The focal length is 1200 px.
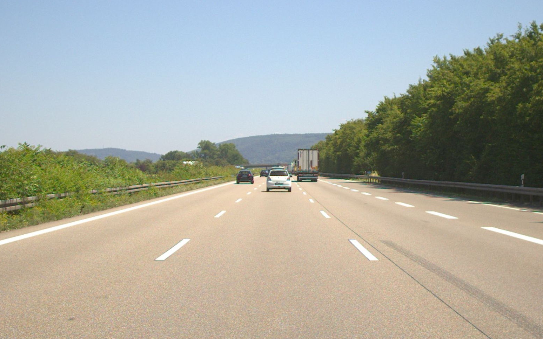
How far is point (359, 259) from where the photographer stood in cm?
1984

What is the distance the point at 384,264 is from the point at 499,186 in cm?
4405

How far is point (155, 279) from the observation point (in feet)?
52.8

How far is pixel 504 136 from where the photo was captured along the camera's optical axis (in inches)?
2854

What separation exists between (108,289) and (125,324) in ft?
11.0

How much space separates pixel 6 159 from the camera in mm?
31327

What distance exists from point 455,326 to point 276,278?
515 centimetres

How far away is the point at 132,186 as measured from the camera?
5352 cm

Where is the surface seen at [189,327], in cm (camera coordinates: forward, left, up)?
(1133, 77, -148)

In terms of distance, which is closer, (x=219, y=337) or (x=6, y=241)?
(x=219, y=337)

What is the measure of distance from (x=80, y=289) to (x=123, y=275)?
7.14 ft

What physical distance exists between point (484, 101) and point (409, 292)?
193 ft

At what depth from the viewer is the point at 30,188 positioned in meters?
33.1

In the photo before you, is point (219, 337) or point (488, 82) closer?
point (219, 337)

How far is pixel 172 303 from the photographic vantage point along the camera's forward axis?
1340cm

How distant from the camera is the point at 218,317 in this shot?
39.7ft

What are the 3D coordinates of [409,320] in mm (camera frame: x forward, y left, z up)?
(11911, -1373, -1492)

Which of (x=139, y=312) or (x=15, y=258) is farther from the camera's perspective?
(x=15, y=258)

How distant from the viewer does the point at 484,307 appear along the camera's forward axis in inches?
516

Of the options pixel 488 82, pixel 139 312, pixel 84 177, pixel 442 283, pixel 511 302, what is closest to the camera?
pixel 139 312

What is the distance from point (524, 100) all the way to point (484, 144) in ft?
61.3

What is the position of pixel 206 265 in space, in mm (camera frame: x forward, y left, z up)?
(18446, 994, -1465)

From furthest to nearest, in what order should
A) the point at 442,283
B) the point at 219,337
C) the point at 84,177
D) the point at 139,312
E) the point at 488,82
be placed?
the point at 488,82, the point at 84,177, the point at 442,283, the point at 139,312, the point at 219,337
